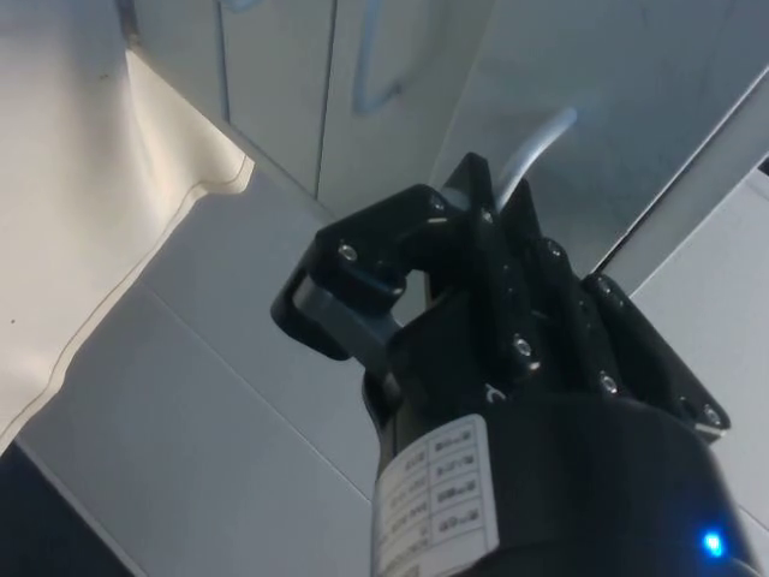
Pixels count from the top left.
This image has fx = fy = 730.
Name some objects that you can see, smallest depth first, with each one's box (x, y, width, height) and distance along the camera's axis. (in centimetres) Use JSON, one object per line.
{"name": "gray metal cabinet", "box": [318, 0, 175, 215], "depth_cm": 30.9}
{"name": "gray metal cabinet", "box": [223, 0, 111, 192], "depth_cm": 36.7}
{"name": "gray metal cabinet", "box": [133, 0, 90, 119], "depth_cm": 42.9}
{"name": "white tablecloth", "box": [0, 0, 254, 452], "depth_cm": 52.4}

